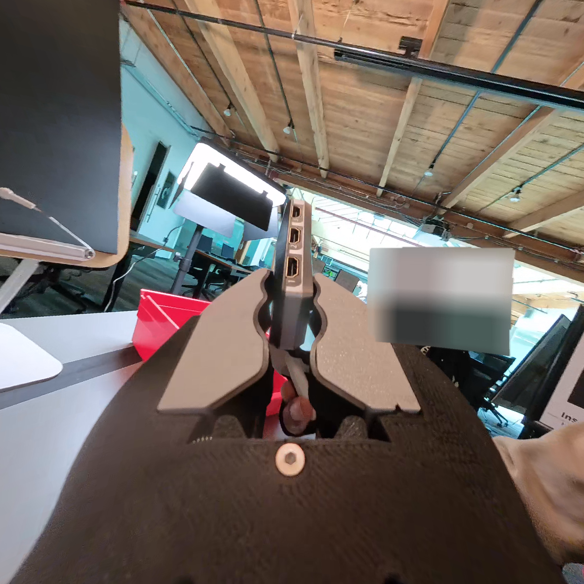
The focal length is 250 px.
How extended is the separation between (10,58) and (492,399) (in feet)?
3.729

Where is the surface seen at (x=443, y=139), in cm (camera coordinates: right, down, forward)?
(204.8, -206.1, 330.3)

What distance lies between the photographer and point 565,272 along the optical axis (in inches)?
165.58

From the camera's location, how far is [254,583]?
1.43 inches

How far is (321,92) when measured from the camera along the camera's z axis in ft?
11.330

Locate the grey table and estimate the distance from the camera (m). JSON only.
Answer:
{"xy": [72, 331], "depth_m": 0.424}

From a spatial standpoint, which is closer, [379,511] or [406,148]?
[379,511]

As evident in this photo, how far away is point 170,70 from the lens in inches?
158.83

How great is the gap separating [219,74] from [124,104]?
5.393 ft

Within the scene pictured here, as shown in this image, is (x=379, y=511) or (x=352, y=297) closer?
(x=379, y=511)

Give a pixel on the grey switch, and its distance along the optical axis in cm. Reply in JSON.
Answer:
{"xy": [292, 284], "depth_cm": 11.4}

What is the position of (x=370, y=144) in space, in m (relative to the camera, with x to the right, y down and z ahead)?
(1.289, -2.431, 4.033)

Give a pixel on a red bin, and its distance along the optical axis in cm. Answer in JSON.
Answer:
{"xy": [164, 322], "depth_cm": 38.5}

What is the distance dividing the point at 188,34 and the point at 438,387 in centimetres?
522.9

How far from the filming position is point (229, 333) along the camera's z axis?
3.40 inches

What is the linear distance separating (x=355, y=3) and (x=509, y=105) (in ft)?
6.076

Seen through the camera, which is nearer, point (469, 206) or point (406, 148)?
point (406, 148)

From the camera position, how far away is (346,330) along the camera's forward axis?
8.9 centimetres

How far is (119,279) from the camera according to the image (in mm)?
2191

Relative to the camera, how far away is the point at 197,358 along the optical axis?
0.077 metres
